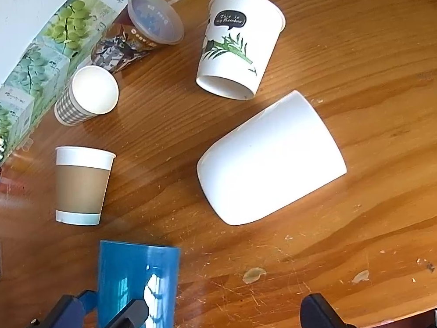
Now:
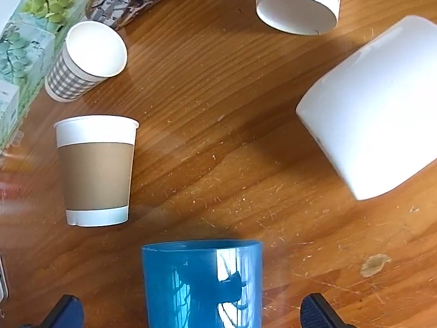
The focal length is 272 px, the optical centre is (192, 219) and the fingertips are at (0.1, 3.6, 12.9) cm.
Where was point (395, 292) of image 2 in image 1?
[269, 298]
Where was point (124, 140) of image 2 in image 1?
[103, 167]
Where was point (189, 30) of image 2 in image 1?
[164, 84]
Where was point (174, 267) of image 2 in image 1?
[120, 260]
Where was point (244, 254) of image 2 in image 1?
[165, 257]
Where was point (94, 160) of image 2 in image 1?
[80, 178]
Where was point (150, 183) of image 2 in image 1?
[117, 199]
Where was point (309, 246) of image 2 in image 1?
[209, 256]
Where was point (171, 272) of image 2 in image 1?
[118, 264]
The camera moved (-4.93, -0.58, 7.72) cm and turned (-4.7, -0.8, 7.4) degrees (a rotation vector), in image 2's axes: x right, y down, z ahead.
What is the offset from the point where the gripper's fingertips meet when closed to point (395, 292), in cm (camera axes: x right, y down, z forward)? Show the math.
Same point in image 1: (269, 298)
Lens distortion: too large to triangulate
Depth ≈ 11.8 cm
Right of the camera ≈ 11.5 cm
Down from the camera ≈ 4.1 cm
Offset = (right, down, depth) − fingertips = (11.5, 4.1, 11.8) − (0.1, 3.6, 12.9) = (11.4, 0.5, -1.1) cm
Would the fingertips close on that exact spot? no
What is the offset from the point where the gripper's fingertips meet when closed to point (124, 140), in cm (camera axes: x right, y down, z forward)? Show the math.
Same point in image 1: (103, 167)
Lens distortion: too large to triangulate
Depth ≈ 19.5 cm
Right of the camera ≈ -5.2 cm
Down from the camera ≈ -6.0 cm
Offset = (right, down, depth) − fingertips = (-5.2, -6.0, 19.5) − (0.1, 3.6, 12.9) = (-5.3, -9.6, 6.6) cm
Would the fingertips close on that exact spot? no
